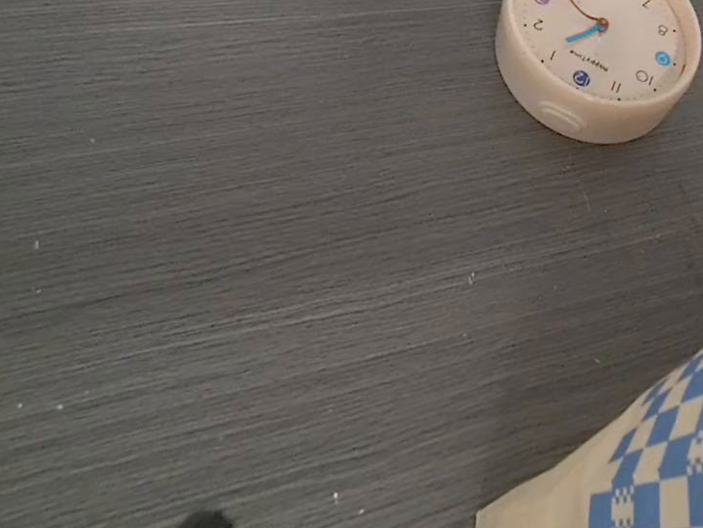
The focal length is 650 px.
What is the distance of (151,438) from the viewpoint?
31.4 cm

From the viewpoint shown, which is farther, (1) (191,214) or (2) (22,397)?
(1) (191,214)

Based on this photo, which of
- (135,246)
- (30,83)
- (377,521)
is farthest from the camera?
(30,83)

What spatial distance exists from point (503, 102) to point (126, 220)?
0.681 feet

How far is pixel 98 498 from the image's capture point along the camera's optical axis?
307 mm

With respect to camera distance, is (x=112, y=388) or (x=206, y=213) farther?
(x=206, y=213)

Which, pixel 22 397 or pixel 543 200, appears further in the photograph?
pixel 543 200

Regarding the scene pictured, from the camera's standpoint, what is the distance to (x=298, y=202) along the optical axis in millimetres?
351

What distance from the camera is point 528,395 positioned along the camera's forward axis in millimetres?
314

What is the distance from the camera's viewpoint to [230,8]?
39.3 cm

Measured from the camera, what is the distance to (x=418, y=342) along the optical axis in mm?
325

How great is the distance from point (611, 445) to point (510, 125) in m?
0.203

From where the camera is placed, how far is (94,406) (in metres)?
0.319

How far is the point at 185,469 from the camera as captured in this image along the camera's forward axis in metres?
0.309

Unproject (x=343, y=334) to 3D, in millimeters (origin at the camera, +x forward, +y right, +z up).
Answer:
(326, 0, -30)

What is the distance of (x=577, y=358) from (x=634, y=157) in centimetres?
12.4

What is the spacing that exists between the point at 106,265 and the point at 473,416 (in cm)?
18.4

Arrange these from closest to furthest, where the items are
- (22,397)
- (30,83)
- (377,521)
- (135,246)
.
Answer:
1. (377,521)
2. (22,397)
3. (135,246)
4. (30,83)

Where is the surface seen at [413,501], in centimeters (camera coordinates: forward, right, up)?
(30.0, 3.1, -9.7)

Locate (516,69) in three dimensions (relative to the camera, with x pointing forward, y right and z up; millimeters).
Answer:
(355, 96, 105)

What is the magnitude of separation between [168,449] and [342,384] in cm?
7.4

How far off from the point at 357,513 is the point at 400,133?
182 millimetres

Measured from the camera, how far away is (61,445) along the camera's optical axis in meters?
0.314
